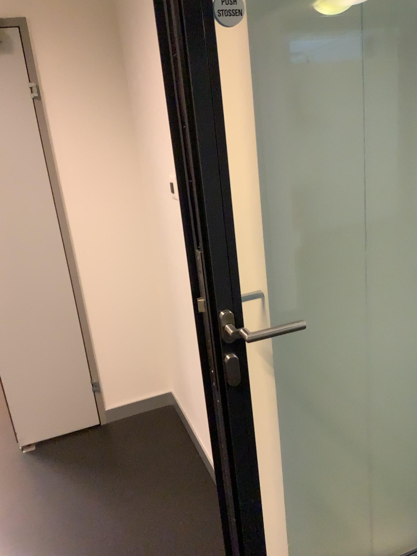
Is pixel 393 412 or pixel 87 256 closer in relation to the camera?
pixel 393 412

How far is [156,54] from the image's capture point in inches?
64.4

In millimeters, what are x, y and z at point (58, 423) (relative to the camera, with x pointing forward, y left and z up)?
(2500, 802, -817)

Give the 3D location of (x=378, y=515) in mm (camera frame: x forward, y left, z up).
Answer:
(1436, -527, -752)

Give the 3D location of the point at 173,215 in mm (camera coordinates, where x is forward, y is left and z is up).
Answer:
(2008, 146, 246)

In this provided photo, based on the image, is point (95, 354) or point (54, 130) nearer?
point (54, 130)

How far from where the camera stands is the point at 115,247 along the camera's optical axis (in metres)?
2.41

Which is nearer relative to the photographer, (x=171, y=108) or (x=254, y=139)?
(x=171, y=108)

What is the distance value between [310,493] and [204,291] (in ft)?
2.47

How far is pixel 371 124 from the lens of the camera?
111 centimetres

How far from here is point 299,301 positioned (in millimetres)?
1156

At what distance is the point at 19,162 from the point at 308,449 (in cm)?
174

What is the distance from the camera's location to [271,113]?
1012 mm

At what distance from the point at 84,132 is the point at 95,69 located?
0.95 ft

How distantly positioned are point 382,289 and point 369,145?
373mm

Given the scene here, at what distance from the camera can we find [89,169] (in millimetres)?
2264

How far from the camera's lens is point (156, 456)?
2.24 metres

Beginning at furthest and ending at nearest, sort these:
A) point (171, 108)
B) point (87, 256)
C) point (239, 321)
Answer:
point (87, 256) → point (239, 321) → point (171, 108)

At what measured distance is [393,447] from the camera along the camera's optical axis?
1383 millimetres

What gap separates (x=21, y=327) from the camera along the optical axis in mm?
2311

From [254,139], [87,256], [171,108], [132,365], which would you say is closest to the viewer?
[171,108]

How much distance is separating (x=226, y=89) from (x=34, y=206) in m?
1.42

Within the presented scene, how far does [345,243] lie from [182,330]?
1.03m
